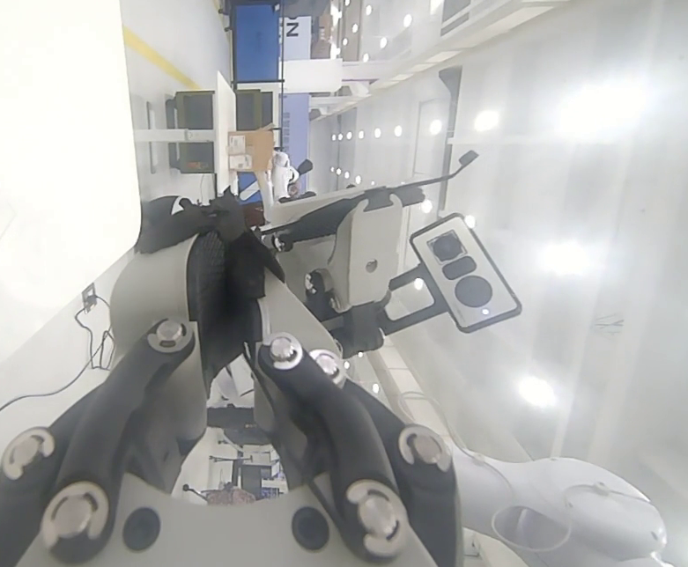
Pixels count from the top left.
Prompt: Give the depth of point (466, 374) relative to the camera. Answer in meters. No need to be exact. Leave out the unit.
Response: 5.8

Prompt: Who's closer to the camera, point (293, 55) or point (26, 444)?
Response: point (26, 444)

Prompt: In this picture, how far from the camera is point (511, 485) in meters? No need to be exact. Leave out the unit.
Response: 0.5

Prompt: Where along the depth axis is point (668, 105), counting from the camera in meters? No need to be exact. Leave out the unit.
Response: 4.3

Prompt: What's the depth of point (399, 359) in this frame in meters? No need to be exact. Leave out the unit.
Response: 6.5

